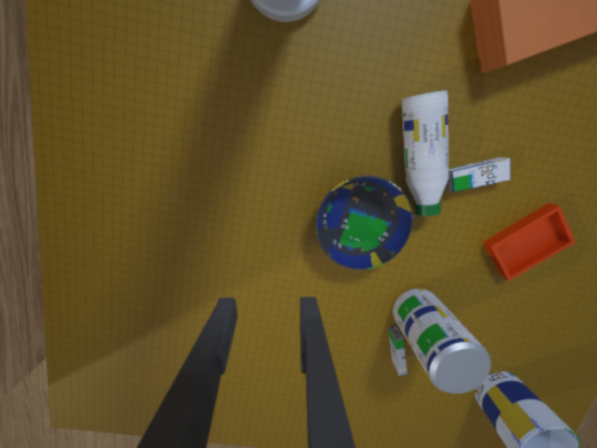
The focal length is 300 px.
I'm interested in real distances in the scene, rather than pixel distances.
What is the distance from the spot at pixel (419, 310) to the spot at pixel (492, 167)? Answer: Roughly 0.195 m.
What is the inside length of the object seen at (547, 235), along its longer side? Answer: Roughly 0.086 m.
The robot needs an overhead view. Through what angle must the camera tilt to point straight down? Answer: Roughly 17°.
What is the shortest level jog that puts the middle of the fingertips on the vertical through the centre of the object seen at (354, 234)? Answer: Roughly 0.105 m.
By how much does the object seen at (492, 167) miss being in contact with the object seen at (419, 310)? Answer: Roughly 0.140 m.
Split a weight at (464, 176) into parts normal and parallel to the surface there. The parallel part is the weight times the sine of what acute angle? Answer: Roughly 0°.
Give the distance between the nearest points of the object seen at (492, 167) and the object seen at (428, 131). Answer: Roughly 0.011 m.
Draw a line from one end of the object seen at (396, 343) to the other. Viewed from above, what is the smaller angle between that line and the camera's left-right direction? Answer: Roughly 79°.
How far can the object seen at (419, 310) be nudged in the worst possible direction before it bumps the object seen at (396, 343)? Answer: Roughly 0.006 m.
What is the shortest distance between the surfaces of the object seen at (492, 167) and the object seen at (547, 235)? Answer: Roughly 0.068 m.
